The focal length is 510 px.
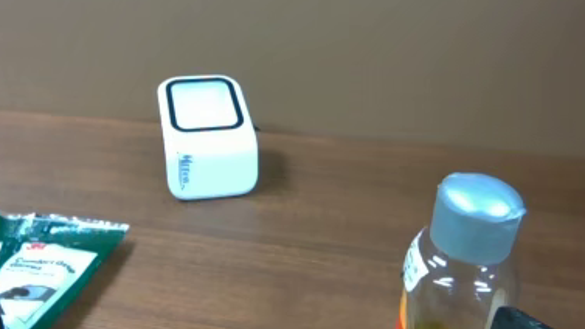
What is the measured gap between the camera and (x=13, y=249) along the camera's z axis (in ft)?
1.21

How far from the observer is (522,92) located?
588 mm

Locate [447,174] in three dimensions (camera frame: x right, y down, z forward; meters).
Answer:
(0.165, 0.010, 0.560)

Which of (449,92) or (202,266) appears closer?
(202,266)

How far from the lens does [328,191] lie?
0.51 meters

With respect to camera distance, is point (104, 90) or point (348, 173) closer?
point (348, 173)

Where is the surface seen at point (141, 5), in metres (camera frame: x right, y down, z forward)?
(-0.177, -0.187, 0.572)

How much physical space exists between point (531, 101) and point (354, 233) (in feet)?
0.95

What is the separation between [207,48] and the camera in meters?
0.59

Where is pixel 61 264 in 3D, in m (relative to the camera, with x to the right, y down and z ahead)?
(-0.168, 0.073, 0.354)

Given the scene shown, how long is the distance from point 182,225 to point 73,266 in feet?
0.36

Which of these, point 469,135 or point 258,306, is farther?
point 469,135

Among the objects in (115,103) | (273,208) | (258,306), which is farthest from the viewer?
(115,103)

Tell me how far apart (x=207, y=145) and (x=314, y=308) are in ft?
0.60

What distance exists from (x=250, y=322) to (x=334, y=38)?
346 mm

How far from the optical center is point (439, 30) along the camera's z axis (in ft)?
1.84

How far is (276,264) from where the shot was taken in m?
0.41

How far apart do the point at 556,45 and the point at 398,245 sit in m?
0.30

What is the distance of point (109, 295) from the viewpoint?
35.8cm

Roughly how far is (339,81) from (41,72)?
38.3 cm

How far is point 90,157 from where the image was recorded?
54.5 cm

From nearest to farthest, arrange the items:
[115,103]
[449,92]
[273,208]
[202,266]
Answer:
[202,266], [273,208], [449,92], [115,103]

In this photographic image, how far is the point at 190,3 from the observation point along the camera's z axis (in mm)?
566
